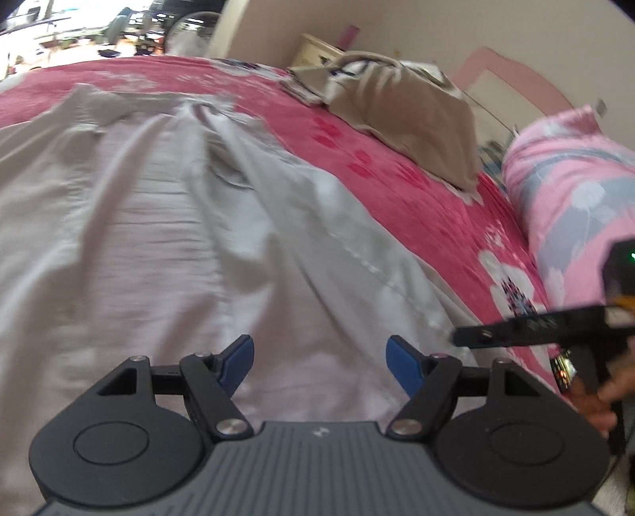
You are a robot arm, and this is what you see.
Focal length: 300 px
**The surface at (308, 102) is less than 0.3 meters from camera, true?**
Nope

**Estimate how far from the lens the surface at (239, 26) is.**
About 1.125 meters

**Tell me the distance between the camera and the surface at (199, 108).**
About 0.331 meters

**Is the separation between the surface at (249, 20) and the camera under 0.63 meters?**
Nope

